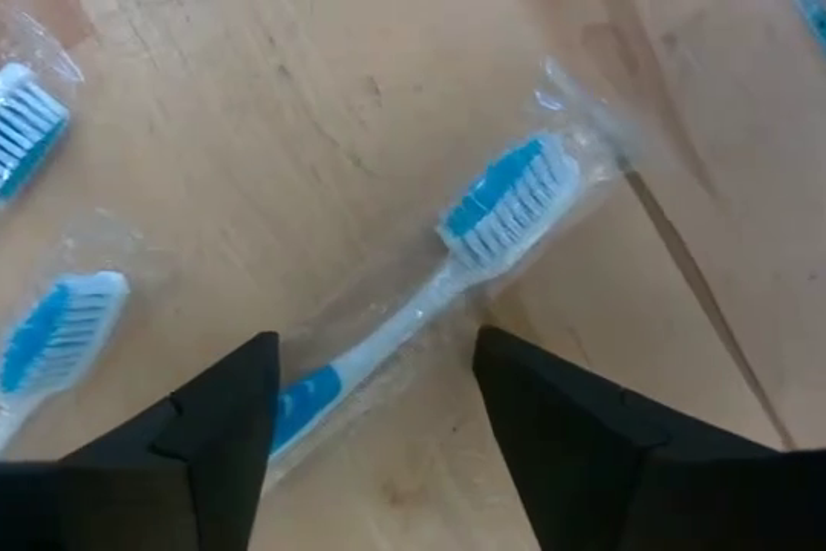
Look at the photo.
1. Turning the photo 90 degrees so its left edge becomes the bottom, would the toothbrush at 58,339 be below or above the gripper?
Below.
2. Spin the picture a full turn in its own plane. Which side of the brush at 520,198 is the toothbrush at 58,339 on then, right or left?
Left.
